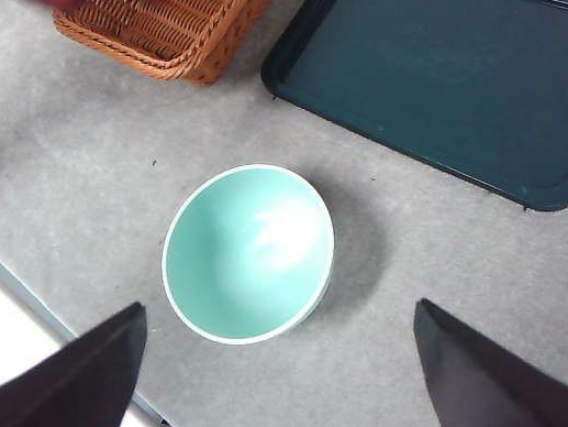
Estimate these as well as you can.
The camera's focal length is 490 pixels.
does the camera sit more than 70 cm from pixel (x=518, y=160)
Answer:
No.
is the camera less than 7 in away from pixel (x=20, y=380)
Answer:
Yes.
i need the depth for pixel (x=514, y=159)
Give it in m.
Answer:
0.340 m.
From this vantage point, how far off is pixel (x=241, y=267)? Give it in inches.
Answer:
14.8 in.
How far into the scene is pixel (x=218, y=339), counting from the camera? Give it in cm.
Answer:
31.5 cm.
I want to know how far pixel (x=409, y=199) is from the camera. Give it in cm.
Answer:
35.6 cm.
